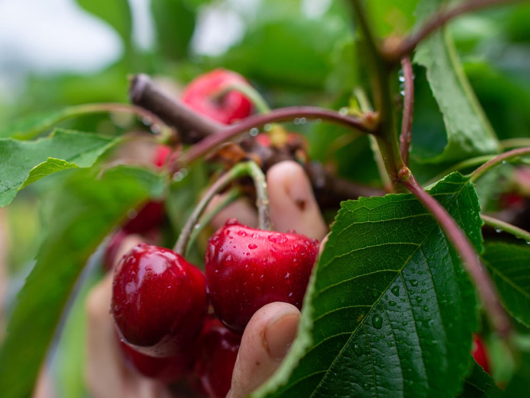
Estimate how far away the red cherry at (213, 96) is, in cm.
24.5
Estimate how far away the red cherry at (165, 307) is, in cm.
18.1
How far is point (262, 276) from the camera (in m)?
0.17
